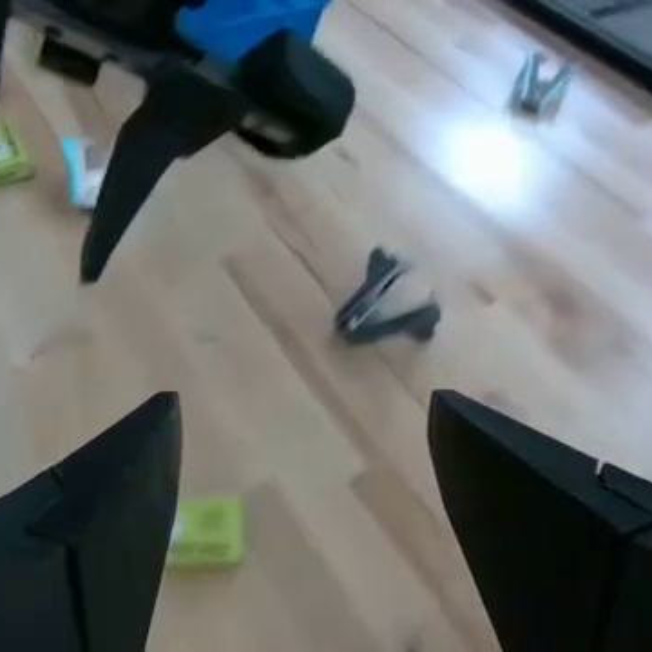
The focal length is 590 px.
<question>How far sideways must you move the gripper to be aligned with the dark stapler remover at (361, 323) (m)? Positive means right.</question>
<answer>0.043</answer>
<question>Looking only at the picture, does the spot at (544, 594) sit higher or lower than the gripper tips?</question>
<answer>lower</answer>
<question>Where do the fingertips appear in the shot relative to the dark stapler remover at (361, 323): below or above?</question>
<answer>below</answer>
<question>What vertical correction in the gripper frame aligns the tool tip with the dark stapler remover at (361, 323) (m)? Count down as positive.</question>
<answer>0.058</answer>
